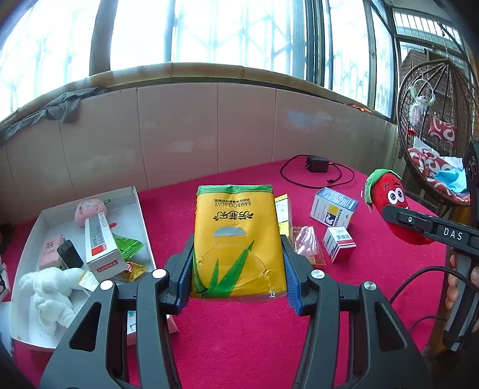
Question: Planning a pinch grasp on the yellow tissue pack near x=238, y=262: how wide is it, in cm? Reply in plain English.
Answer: From the image, the width of the yellow tissue pack near x=238, y=262 is estimated at 4.8 cm.

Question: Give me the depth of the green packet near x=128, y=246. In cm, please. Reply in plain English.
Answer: The distance from the camera to the green packet near x=128, y=246 is 21.8 cm.

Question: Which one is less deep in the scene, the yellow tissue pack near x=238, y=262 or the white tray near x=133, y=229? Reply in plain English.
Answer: When the yellow tissue pack near x=238, y=262 and the white tray near x=133, y=229 are compared by distance to the camera, the closer is the yellow tissue pack.

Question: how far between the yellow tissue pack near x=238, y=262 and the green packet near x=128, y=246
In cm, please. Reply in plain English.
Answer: The segment joining the yellow tissue pack near x=238, y=262 and the green packet near x=128, y=246 has a length of 20.1 cm.

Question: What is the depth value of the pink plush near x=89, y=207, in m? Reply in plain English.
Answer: The pink plush near x=89, y=207 has a depth from the camera of 0.266 m.

